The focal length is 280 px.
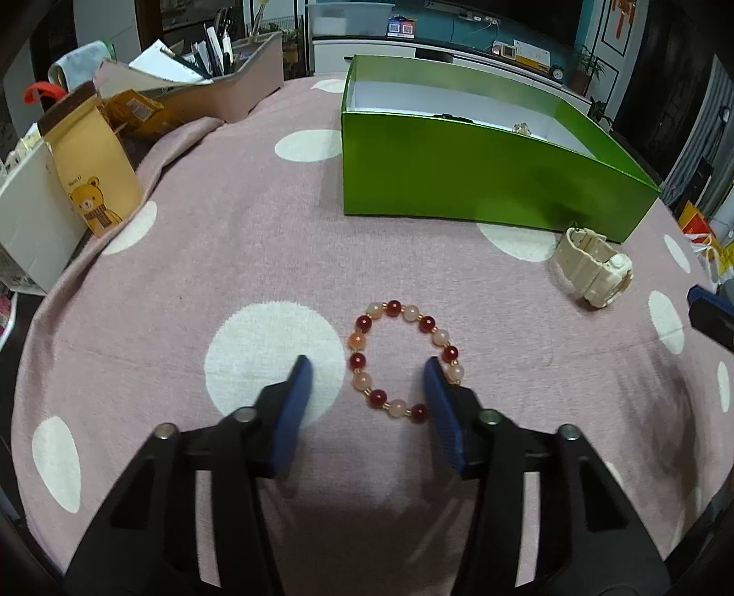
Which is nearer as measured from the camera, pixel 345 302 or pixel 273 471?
pixel 273 471

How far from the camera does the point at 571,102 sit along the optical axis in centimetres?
130.4

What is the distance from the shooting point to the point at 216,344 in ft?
0.426

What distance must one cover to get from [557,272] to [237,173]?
26.6 cm

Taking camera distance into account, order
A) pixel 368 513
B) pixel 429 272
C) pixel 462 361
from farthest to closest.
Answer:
pixel 429 272
pixel 462 361
pixel 368 513

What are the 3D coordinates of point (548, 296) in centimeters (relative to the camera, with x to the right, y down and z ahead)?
(11.7, 0.4, 15.5)

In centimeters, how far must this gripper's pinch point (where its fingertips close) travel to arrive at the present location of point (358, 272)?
5.3

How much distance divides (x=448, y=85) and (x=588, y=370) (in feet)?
1.047

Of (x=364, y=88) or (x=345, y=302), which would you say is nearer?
(x=345, y=302)

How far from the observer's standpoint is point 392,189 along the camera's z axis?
164mm

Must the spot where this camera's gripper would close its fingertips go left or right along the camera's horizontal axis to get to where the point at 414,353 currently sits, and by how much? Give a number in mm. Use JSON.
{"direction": "right", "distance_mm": 23}

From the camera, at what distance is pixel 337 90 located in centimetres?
33.3

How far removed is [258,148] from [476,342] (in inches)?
9.92

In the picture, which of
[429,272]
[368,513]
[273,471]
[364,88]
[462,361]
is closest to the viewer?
[273,471]

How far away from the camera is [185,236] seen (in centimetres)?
17.0

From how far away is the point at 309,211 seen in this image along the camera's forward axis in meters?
0.185

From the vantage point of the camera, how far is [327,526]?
0.087 meters

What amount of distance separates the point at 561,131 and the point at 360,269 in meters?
0.339

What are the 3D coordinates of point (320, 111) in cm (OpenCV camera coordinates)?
(-5.5, -21.5, 28.5)

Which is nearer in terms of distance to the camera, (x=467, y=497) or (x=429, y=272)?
(x=467, y=497)

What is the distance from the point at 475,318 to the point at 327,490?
11.3cm

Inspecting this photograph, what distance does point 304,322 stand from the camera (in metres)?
0.140

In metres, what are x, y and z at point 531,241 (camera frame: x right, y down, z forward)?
(0.121, -0.036, 0.181)

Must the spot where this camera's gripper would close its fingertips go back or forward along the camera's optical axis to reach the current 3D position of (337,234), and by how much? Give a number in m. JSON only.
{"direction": "forward", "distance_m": 0.043}

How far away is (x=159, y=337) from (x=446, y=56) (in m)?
1.964

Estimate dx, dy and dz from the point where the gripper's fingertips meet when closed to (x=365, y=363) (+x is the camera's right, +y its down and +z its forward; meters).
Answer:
(0.000, 0.000, -0.001)

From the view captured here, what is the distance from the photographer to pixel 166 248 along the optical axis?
16.4cm
